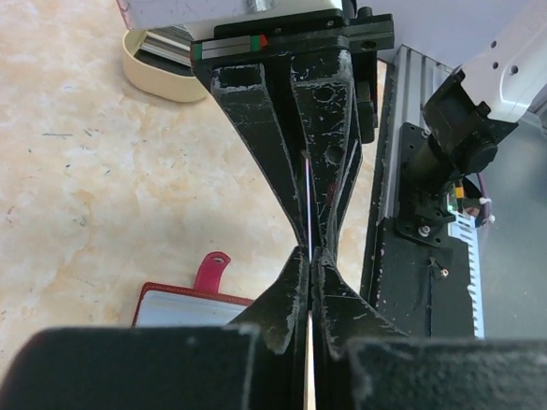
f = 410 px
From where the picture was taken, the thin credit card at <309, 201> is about 20 cm away.
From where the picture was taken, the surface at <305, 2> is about 14 cm away.
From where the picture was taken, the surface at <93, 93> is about 45 cm away.
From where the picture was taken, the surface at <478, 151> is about 40 cm away.
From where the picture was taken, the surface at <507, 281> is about 47 cm away.
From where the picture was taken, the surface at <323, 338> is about 7 cm away.
